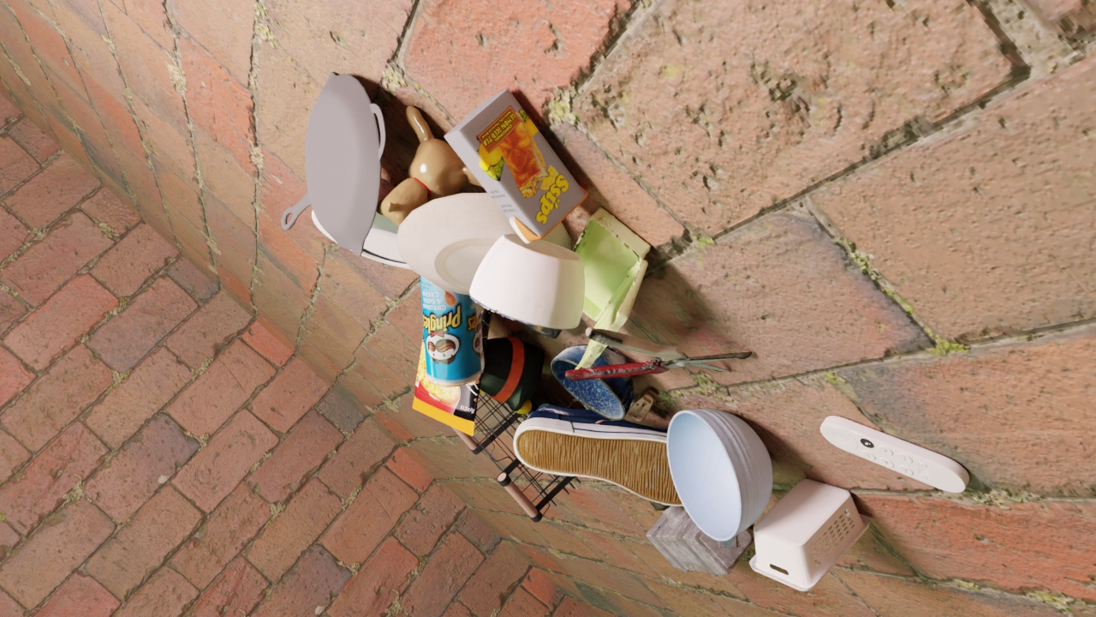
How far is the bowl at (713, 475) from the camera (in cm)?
90.0
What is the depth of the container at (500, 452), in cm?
126.3
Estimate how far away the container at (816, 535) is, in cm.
86.8
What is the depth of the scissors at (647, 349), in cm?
78.4
